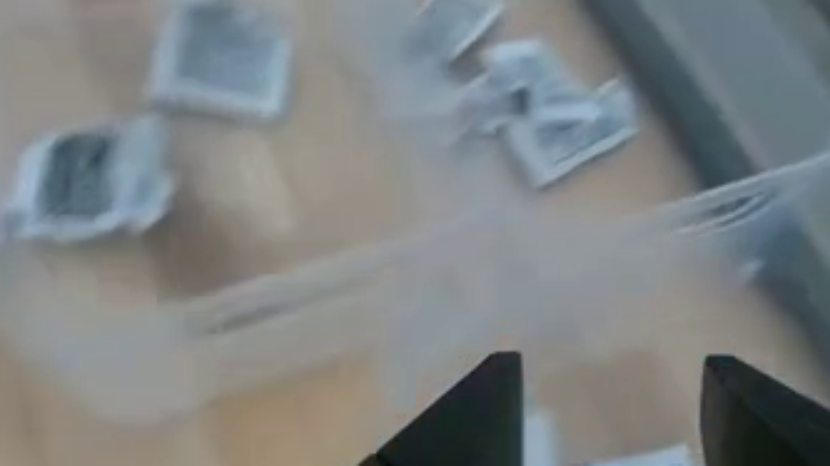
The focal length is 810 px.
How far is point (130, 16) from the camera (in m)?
0.34
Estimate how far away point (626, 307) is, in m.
0.32
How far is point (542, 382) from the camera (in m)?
0.29
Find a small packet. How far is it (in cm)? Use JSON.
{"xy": [223, 56], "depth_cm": 32.4}
